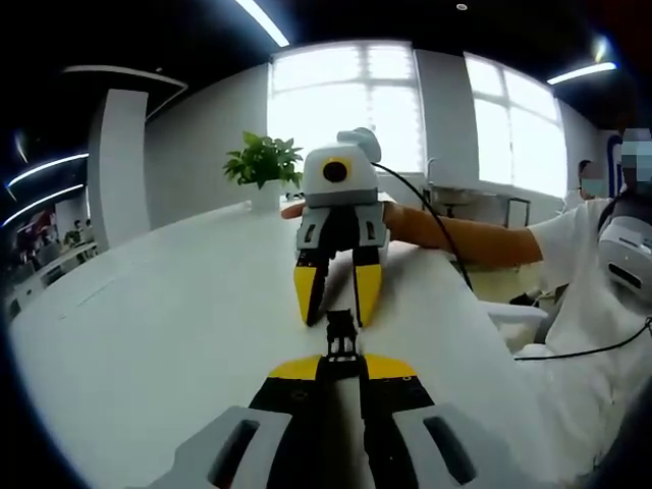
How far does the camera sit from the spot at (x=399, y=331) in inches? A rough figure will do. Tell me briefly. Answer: The spot at (x=399, y=331) sits about 5 in away.
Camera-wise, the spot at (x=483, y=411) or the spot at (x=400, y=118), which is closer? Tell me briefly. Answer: The nearer one is the spot at (x=483, y=411).
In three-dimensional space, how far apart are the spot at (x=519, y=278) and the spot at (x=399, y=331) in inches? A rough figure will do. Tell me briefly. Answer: Looks like 84 in.
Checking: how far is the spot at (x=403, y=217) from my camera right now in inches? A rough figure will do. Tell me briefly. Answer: Around 11 in.
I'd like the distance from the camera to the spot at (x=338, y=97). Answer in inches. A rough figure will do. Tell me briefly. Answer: It's about 73 in away.
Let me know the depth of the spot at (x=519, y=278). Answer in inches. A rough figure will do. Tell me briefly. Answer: 57 in.
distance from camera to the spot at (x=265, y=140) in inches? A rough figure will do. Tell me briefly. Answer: It's 33 in away.
